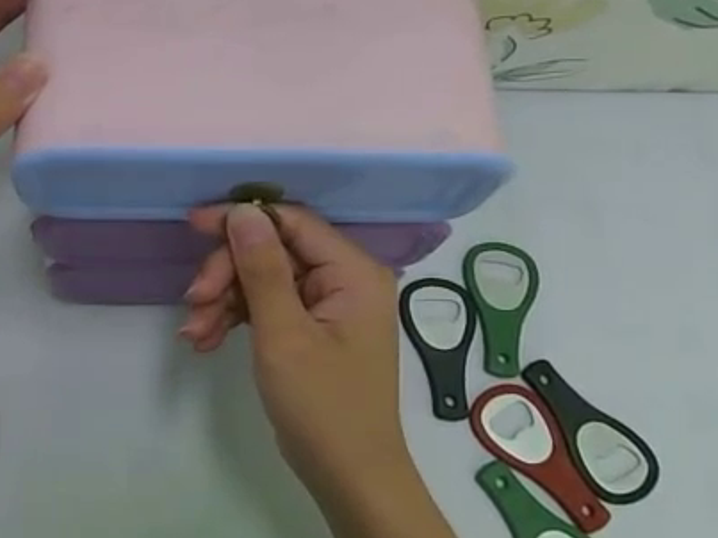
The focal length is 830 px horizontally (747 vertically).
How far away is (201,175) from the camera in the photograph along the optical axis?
325mm

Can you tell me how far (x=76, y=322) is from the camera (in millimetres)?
491

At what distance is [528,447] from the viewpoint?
52.8 cm

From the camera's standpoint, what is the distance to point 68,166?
30.9 cm

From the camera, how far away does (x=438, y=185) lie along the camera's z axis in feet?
1.163

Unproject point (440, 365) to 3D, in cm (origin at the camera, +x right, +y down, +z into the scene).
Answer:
(4.6, 6.2, 53.2)

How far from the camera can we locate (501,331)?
549mm

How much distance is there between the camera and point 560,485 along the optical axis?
1.723ft

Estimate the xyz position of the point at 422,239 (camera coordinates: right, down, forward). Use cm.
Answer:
(3.0, -1.7, 42.9)

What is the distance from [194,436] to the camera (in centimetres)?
48.5

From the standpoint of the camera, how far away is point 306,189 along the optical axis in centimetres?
34.3
